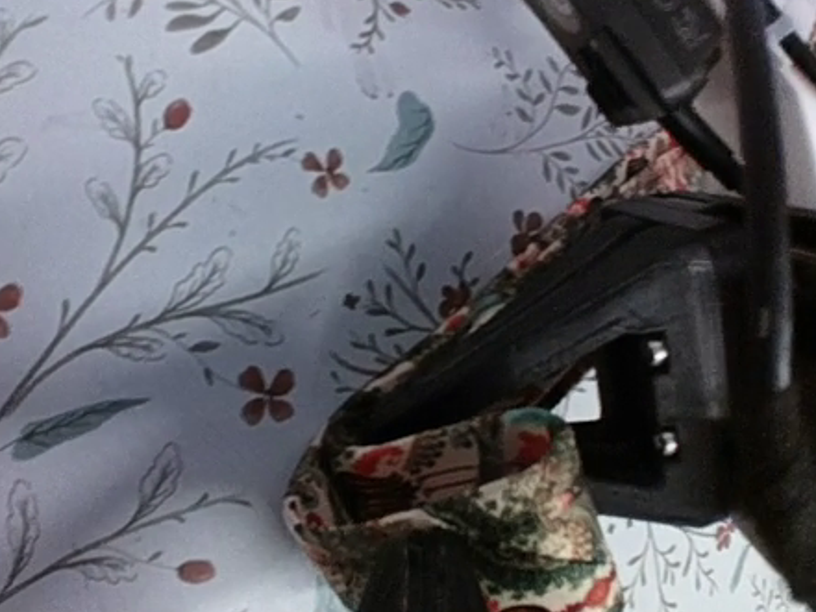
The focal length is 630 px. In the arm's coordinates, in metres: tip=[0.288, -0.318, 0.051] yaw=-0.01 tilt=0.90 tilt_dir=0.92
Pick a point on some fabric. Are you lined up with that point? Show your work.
Fabric: pixel (208, 106)
Going straight down, the gripper lands at: (297, 515)
Gap right in the picture ≈ -0.026 m
Gap up in the picture ≈ 0.091 m
Picture right, in the arm's axes = (cos(yaw), sin(yaw)) = (cos(-0.01), sin(-0.01)) = (1.000, -0.010)
Picture up, in the arm's axes = (-sin(yaw), cos(yaw)) = (0.010, 1.000)
Move = gap right × picture right + gap up × picture up = -0.026 × (1.000, -0.010) + 0.091 × (0.010, 1.000) = (-0.025, 0.091) m
New position = tip + move = (0.288, -0.318) + (-0.025, 0.091) = (0.263, -0.227) m
Length of the move = √((-0.025)² + 0.091²) = 0.094 m
Lined up (within 0.02 m)? 0.094 ≥ 0.02, so no
